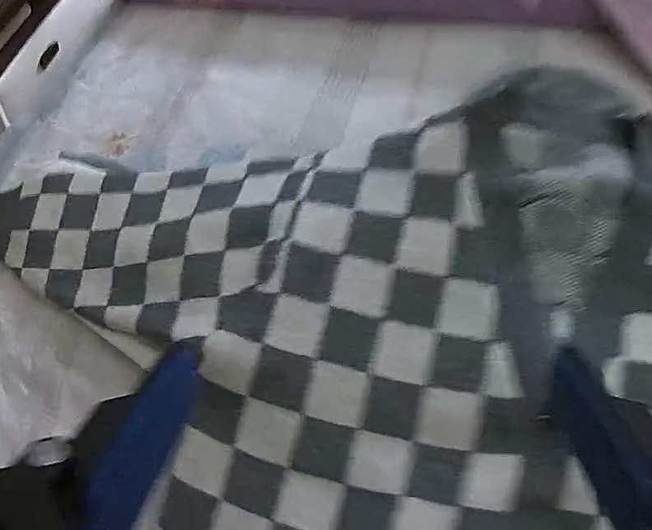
### Give me the range from the camera to the sweater @ [369, 305]. Report lengths in inches.
roughly 16.7 in

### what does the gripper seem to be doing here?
handling clothing, maybe folding or flattening it

### Give me the direct distance from the point at [498, 487] to the spot @ [219, 65]. Report lengths in inches.
roughly 23.6 in

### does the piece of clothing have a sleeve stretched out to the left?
yes, it does

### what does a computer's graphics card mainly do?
renders images for the display

### How far does the camera sit from the spot @ [219, 65]? Report lengths in inches.
roughly 25.6 in

### Tell me the distance between the point at [178, 218] and the sweater @ [369, 305]. Report lengths in inches.
roughly 8.3 in

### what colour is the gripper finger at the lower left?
blue and black

